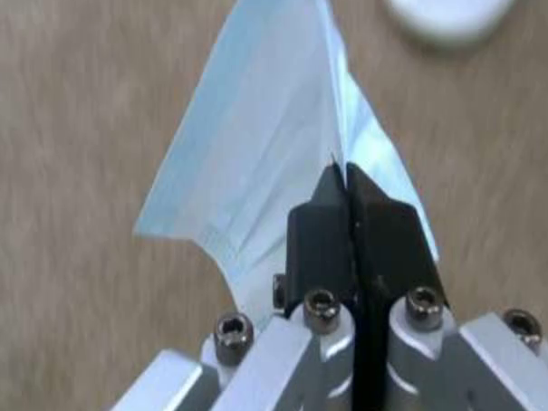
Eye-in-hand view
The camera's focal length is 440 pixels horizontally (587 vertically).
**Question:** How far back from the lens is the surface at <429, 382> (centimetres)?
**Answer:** 8.6 cm.

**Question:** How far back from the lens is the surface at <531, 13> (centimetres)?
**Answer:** 41.8 cm.

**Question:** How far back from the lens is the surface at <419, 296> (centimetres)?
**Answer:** 8.9 cm.

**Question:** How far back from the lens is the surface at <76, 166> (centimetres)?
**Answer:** 35.0 cm.

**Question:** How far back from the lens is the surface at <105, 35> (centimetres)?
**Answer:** 40.8 cm.

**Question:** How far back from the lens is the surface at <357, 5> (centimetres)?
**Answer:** 42.3 cm.

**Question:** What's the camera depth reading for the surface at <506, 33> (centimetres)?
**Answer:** The depth is 40.6 cm.

